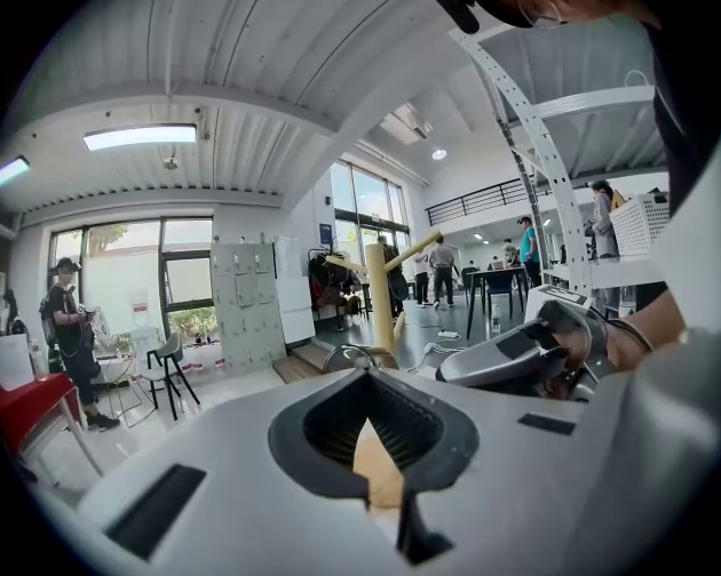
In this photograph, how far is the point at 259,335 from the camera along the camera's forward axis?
2.292 metres

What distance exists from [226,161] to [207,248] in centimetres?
151.1

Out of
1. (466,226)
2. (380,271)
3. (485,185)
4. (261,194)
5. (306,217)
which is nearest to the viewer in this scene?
(380,271)

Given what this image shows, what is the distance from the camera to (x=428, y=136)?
4.175 m

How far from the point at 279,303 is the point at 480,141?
7.468 m

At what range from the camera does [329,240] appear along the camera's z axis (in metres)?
3.711

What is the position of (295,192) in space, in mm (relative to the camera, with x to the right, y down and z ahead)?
(-1077, -1580, 2538)

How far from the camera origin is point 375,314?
0.637ft

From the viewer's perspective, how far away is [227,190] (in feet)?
7.495

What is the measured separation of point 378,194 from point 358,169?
1.041 meters

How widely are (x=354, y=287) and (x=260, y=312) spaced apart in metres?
1.983

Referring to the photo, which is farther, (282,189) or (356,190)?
(356,190)

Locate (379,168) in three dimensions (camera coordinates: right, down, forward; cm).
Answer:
(61.2, -395.8, 497.6)

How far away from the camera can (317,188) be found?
3586 millimetres

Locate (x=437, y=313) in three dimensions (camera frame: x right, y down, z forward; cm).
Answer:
(150.3, 50.8, 317.2)

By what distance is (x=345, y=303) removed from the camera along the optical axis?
3051 mm

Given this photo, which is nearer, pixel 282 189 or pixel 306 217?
pixel 282 189

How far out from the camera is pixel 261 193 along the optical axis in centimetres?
269.2

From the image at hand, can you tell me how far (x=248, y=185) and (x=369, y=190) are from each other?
369.5 centimetres

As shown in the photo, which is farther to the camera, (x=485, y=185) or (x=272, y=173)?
(x=485, y=185)

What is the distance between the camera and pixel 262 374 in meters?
2.079

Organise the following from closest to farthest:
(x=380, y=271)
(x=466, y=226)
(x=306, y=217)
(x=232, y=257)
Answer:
(x=380, y=271), (x=232, y=257), (x=306, y=217), (x=466, y=226)

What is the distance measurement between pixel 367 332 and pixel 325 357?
0.911 metres
